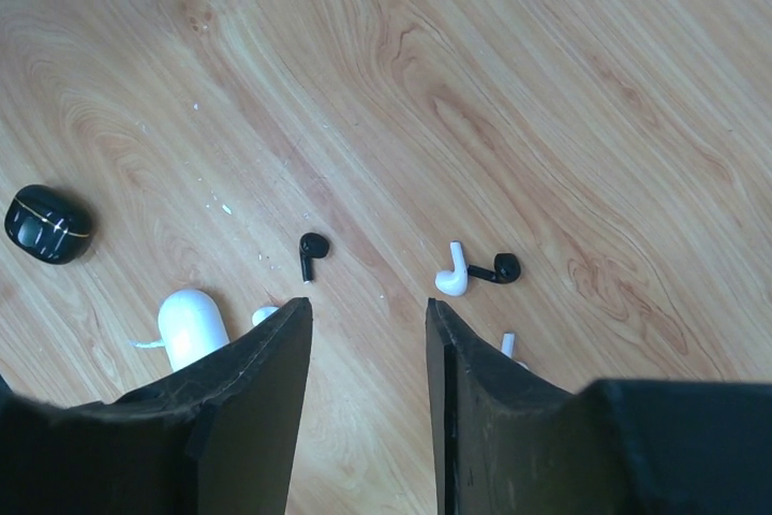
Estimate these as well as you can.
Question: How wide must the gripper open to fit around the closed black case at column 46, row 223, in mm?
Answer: 54 millimetres.

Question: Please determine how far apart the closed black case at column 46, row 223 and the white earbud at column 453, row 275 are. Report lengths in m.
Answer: 0.261 metres.

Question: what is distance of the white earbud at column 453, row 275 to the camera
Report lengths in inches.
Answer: 10.6 inches.

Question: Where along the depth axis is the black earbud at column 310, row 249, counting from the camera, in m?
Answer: 0.283 metres.

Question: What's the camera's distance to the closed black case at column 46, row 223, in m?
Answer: 0.295 metres.

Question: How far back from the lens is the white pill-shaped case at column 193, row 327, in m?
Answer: 0.280 metres.

